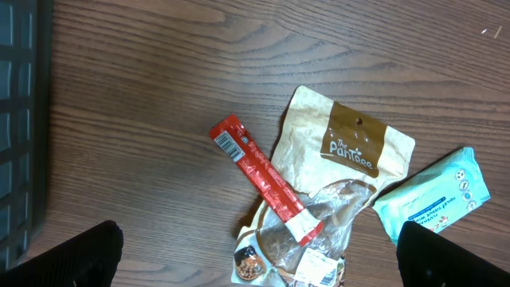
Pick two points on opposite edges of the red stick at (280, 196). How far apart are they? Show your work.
Actual span ≈ 15.7 cm
Opposite edges: (220, 122), (314, 238)
Apparent span = √((314 − 220)² + (238 − 122)²) = 149 px
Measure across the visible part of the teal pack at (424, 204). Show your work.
Actual span ≈ 12.9 cm
Opposite edges: (385, 230), (480, 169)
Apparent span = √((480 − 385)² + (230 − 169)²) = 113 px
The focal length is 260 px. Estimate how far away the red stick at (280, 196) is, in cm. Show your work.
Distance = focal length × actual span ÷ apparent span = 260 × 15.7 ÷ 149 = 27.4 cm
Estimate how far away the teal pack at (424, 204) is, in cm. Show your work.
Distance = focal length × actual span ÷ apparent span = 260 × 12.9 ÷ 113 = 29.7 cm
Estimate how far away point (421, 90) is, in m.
0.284
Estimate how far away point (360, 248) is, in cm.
32.5
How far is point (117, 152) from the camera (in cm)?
26.1
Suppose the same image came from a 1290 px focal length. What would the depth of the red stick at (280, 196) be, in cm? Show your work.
Distance = focal length × actual span ÷ apparent span = 1290 × 15.7 ÷ 149 = 135.9 cm
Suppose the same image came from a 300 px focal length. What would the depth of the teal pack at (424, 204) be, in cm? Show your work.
Distance = focal length × actual span ÷ apparent span = 300 × 12.9 ÷ 113 = 34.2 cm
